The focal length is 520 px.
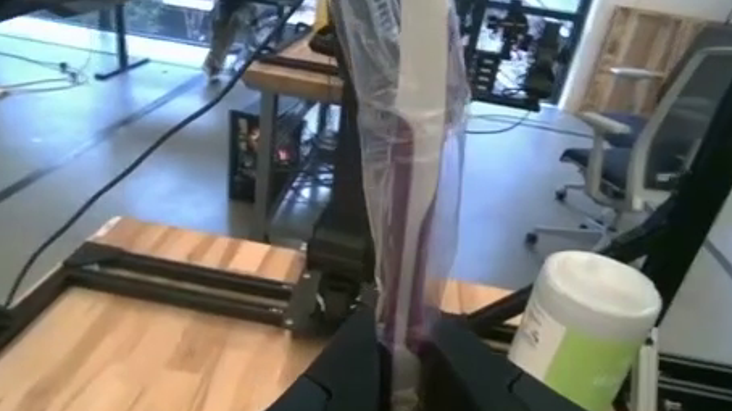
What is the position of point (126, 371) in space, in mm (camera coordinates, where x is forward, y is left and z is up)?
(572, 272, -188)

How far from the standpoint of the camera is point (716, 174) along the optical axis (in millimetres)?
530

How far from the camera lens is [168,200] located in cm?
267.3

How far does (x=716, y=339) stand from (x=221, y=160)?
274.6 cm

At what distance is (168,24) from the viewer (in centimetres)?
462.2

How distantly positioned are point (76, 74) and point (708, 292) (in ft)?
15.153

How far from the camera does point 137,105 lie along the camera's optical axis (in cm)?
389.1

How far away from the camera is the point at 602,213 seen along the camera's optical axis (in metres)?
3.328

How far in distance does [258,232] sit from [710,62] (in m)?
1.898

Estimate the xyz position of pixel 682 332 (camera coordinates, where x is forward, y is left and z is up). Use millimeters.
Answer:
(2347, -1429, -576)

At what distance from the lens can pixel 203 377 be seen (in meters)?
0.582

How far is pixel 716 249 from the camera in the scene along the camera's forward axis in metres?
3.159

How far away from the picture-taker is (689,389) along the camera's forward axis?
0.664 meters

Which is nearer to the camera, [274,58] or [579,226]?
[274,58]

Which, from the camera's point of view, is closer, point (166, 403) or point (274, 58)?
point (166, 403)

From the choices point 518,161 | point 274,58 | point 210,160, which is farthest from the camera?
point 518,161

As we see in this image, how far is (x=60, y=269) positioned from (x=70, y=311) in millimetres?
75

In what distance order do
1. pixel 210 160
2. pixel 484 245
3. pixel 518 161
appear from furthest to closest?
pixel 518 161
pixel 210 160
pixel 484 245

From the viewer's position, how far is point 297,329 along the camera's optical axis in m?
0.657

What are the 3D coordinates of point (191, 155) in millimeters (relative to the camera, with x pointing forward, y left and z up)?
(3211, 1080, 305)

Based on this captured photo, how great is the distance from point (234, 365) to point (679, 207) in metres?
0.522

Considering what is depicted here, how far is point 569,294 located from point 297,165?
2.383 meters
